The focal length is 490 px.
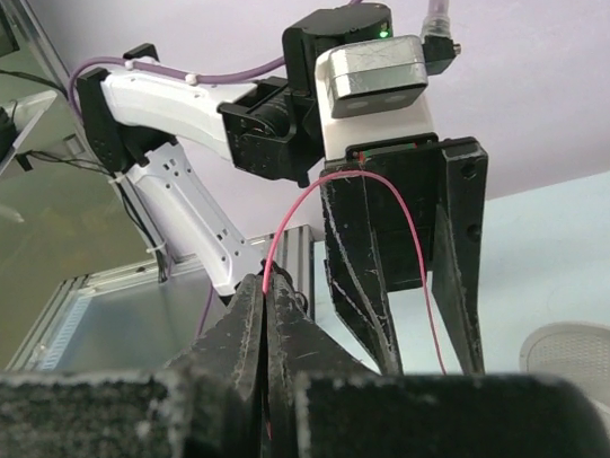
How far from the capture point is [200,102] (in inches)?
16.38

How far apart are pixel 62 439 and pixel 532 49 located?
2.878ft

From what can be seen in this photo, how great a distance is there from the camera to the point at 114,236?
3.513 ft

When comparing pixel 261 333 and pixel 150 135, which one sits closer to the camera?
pixel 261 333

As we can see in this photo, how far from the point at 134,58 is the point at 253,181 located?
421 mm

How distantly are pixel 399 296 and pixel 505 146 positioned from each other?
348 millimetres

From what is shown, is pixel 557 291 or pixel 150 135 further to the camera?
pixel 557 291

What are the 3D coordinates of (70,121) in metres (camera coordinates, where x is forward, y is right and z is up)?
(0.814, -0.410, 0.188)

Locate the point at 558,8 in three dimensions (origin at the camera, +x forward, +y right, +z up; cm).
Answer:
(73.9, 37.3, 32.6)

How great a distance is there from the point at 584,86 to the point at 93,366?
931 millimetres

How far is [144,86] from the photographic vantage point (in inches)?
17.91

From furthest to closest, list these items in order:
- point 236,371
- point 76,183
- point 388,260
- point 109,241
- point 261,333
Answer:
point 109,241
point 76,183
point 388,260
point 261,333
point 236,371

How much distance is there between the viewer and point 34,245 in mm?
1145

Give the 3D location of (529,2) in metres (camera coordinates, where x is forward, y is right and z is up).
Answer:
(0.734, 0.329, 0.334)

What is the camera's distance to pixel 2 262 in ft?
3.910

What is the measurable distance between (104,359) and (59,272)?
0.480m

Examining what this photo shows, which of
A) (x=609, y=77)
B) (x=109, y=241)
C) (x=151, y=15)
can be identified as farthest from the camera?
(x=109, y=241)

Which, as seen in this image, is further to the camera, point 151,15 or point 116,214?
point 116,214

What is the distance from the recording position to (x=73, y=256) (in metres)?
1.145

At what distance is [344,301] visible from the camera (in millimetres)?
297

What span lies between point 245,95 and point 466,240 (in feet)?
0.752

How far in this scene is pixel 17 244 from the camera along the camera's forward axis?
1148mm

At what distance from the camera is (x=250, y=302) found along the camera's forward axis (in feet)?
0.375
